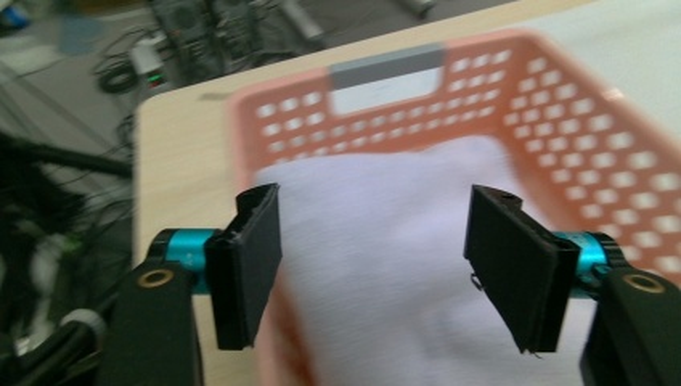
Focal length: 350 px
- How much distance separates the camera from the surface at (633, 240)? Report lengths in centimetres.
- Roughly 19.5 cm.
- please estimate depth for the surface at (101, 111)
Report lengths in centimetres.
- Depth: 142.6 cm.
- Need the farther of the surface at (251, 145) and the surface at (228, 330) from the camera.
- That would be the surface at (251, 145).
- Please estimate how far the surface at (633, 240) lies from the surface at (240, 113). Report lengths in centimetres.
- Roughly 23.9 cm in a straight line.
- How far does the surface at (240, 113) lie from the point of view of this shot? Report lengths in centimetres.
- The surface at (240, 113) sits about 21.3 cm away.
- In the actual world, the surface at (251, 145) is how far from the surface at (101, 111)? Report lengths in centimetres.
- It's about 153.6 cm.
- How far back from the lens is the surface at (615, 217)? Report lengths in centimetres.
- Estimated at 20.2 cm.
